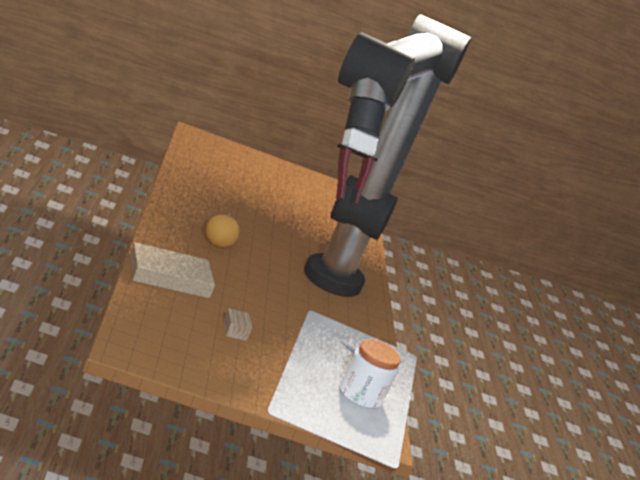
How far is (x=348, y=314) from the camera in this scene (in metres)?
2.452

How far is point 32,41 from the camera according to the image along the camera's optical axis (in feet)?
14.463

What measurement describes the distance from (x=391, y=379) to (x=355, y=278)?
48.5 centimetres

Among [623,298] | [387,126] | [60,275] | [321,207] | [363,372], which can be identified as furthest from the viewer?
[623,298]

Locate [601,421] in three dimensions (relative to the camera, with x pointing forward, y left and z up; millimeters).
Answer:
(4135, -1036, -668)

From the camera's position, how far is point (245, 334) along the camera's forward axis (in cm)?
216.8

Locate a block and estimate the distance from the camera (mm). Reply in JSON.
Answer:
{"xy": [237, 324], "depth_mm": 2154}

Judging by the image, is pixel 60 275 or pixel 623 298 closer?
pixel 60 275

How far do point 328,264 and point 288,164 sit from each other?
707 millimetres

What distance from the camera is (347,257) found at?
8.226 feet

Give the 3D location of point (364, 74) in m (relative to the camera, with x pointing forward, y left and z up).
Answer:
(2.157, -0.085, 0.318)

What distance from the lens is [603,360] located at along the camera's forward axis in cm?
466.1

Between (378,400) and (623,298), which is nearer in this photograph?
(378,400)

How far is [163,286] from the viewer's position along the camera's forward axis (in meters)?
2.236

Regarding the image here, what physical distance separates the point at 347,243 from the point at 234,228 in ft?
0.828

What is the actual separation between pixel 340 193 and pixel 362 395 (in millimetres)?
384

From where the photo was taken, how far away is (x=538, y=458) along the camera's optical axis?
370.3 centimetres

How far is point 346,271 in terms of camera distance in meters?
2.524
